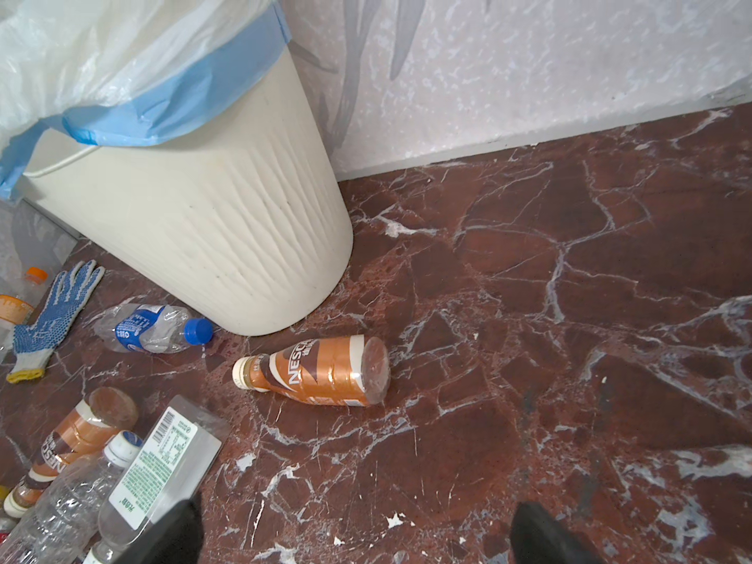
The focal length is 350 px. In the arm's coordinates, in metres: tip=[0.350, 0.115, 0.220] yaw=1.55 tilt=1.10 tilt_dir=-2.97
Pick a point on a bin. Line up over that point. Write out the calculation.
Bin: at (215, 228)
Spot straight below the gripper: (449, 550)
Gap right in the picture ≈ -0.130 m
Gap up in the picture ≈ 0.201 m
Picture right, in the arm's axes = (cos(yaw), sin(yaw)) = (cos(1.55), sin(1.55)) = (0.021, 1.000)
Picture up, in the arm's axes = (-sin(yaw), cos(yaw)) = (-1.000, 0.021)
Move = gap right · picture right + gap up · picture up = -0.130 · (0.021, 1.000) + 0.201 · (-1.000, 0.021) = (-0.204, -0.126) m
Goal = tip + move = (0.350, 0.115) + (-0.204, -0.126) = (0.146, -0.011) m
Length of the move = √((-0.204)² + (-0.126)²) = 0.240 m
Already lined up (within 0.02 m)? 0.240 ≥ 0.02, so no
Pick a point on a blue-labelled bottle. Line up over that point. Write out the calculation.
Blue-labelled bottle: at (140, 327)
Spot straight below the gripper: (449, 550)
Gap right in the picture ≈ -0.334 m
Gap up in the picture ≈ 0.225 m
Picture right, in the arm's axes = (cos(yaw), sin(yaw)) = (cos(1.55), sin(1.55)) = (0.021, 1.000)
Picture up, in the arm's axes = (-sin(yaw), cos(yaw)) = (-1.000, 0.021)
Move = gap right · picture right + gap up · picture up = -0.334 · (0.021, 1.000) + 0.225 · (-1.000, 0.021) = (-0.232, -0.329) m
Goal = tip + move = (0.350, 0.115) + (-0.232, -0.329) = (0.118, -0.214) m
Length of the move = √((-0.232)² + (-0.329)²) = 0.403 m
Already lined up (within 0.02 m)? 0.403 ≥ 0.02, so no
